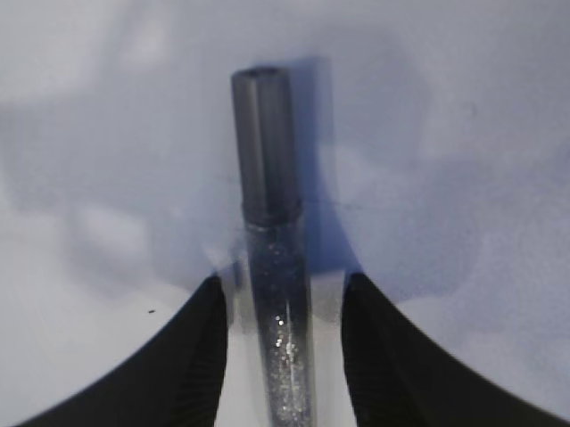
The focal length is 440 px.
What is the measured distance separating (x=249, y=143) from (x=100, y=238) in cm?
5.3

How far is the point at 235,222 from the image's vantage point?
0.369 ft

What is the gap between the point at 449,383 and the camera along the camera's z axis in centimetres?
7.1

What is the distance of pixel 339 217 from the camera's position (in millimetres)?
111

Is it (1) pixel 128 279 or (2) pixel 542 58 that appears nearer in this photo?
(2) pixel 542 58

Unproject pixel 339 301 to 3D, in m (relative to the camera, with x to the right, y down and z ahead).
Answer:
(0.015, 0.024, 0.123)

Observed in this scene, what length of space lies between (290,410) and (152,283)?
5.2 centimetres

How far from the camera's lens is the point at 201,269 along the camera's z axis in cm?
11.9

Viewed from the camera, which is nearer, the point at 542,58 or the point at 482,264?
the point at 542,58

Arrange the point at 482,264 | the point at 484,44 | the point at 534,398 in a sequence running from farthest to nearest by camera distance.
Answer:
the point at 534,398, the point at 482,264, the point at 484,44

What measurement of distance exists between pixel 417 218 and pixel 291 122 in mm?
42

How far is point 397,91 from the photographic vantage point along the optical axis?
95 millimetres

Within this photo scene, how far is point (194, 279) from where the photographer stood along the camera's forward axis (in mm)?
121

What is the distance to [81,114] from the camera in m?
0.102

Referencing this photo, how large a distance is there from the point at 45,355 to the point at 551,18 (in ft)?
0.528

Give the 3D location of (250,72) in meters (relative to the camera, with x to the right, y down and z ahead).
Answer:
(-0.007, -0.030, 0.091)

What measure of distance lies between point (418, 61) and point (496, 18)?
1.7cm

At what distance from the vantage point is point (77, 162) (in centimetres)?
10.8

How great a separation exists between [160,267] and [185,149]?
0.035m

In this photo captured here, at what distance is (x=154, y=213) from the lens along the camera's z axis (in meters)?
0.113

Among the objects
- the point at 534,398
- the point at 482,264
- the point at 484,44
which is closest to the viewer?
the point at 484,44

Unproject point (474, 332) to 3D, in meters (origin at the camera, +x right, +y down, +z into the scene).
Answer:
(0.053, 0.033, 0.125)
